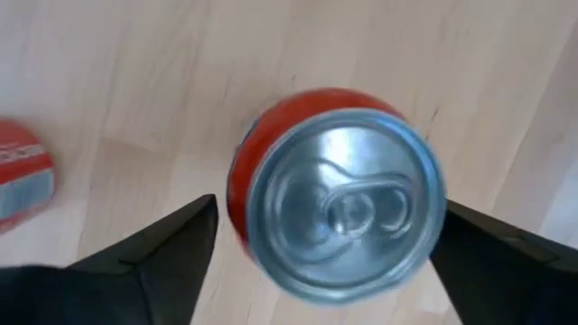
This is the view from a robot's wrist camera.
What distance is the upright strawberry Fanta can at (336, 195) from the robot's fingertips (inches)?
1.3

